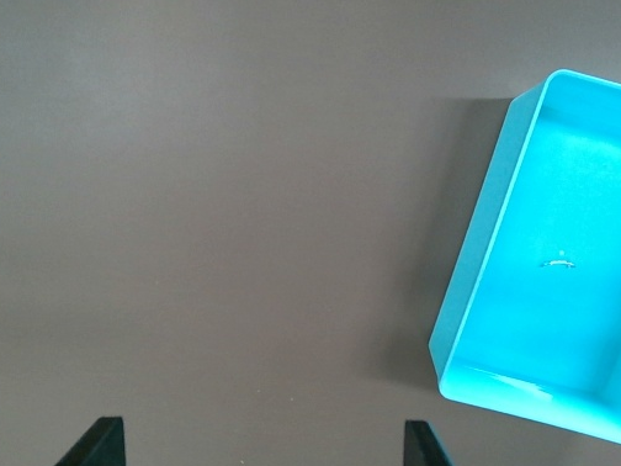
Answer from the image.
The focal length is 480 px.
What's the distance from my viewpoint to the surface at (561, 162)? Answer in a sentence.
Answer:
Its depth is about 53.0 cm.
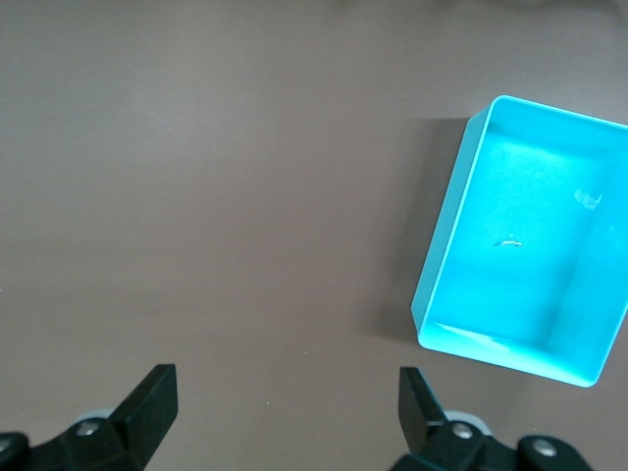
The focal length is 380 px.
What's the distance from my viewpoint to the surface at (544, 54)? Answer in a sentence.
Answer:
Its depth is about 51.4 cm.
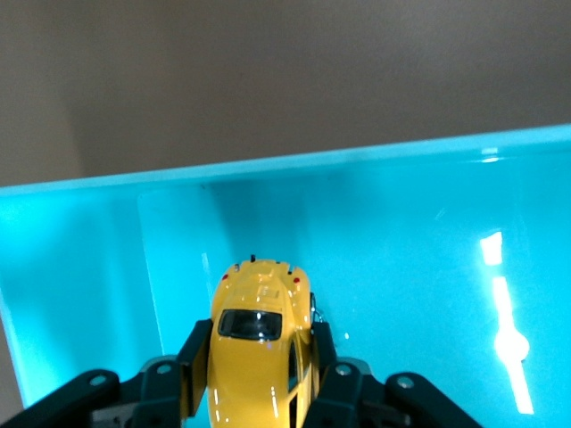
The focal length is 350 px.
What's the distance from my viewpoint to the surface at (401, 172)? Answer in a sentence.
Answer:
Its depth is about 20.0 cm.
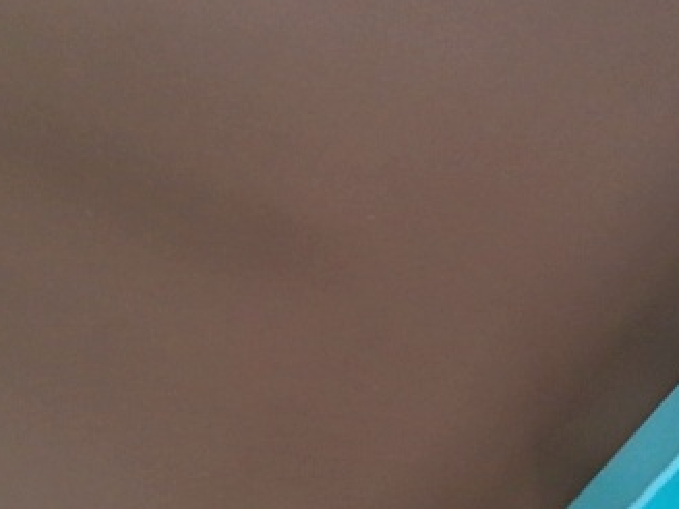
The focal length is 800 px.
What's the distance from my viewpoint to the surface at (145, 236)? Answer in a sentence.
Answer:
Its depth is about 50.0 cm.
